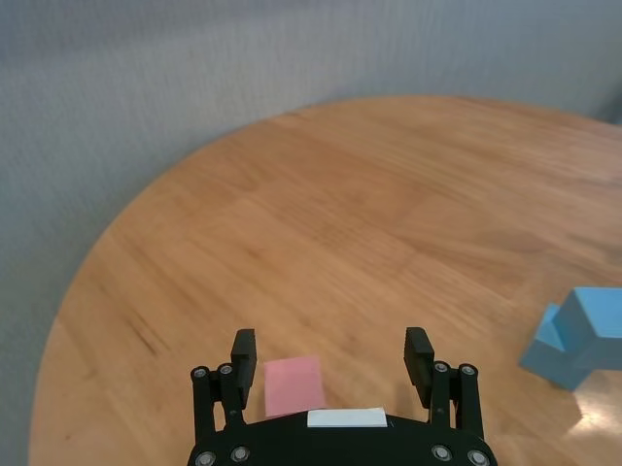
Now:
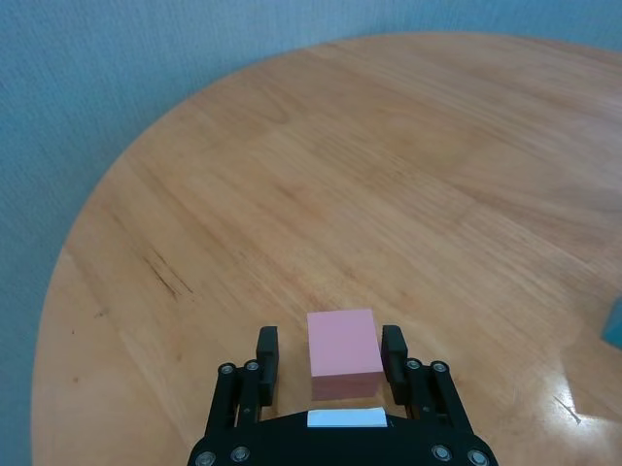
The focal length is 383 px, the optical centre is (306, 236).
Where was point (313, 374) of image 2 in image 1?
[268, 414]
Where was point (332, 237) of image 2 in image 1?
[292, 291]
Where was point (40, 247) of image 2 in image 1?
[32, 313]
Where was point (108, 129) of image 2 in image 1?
[95, 202]
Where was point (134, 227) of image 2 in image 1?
[119, 294]
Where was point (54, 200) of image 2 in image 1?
[46, 269]
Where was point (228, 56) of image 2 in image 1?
[201, 131]
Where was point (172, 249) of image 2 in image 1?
[153, 312]
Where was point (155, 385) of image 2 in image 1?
[138, 436]
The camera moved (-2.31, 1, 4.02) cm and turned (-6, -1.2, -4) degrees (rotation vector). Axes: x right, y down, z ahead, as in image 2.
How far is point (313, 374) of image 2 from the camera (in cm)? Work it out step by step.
Match in image 1: (268, 414)
Lens distortion: small
Corrected for the turn = (268, 414) rotated by (6, 1.2, 4) degrees = (267, 364)
Disparity in x = 267 - 313 = -46 px
Pixels from centre = 267 - 306 = -39 px
Depth = (focal length * move right - pixels from centre * move ahead) / disparity = (383 * (-2.31) - (-39) * 4.02) / (-46) = (-884.73 - (-156.78)) / (-46) = -727.95 / (-46) = 15.8 cm
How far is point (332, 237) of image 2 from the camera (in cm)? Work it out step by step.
Match in image 1: (292, 291)
Lens distortion: small
Corrected for the turn = (292, 291) rotated by (6, 1.2, 4) degrees = (298, 250)
Disparity in x = 298 - 332 = -34 px
Pixels from centre = 298 - 306 = -8 px
Depth = (focal length * move right - pixels from centre * move ahead) / disparity = (383 * (-2.31) - (-8) * 4.02) / (-34) = (-884.73 - (-32.16)) / (-34) = -852.57 / (-34) = 25.1 cm
